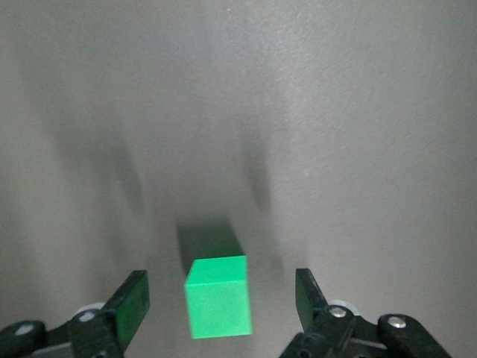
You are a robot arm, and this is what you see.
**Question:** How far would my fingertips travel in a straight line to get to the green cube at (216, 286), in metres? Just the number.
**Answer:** 0.007

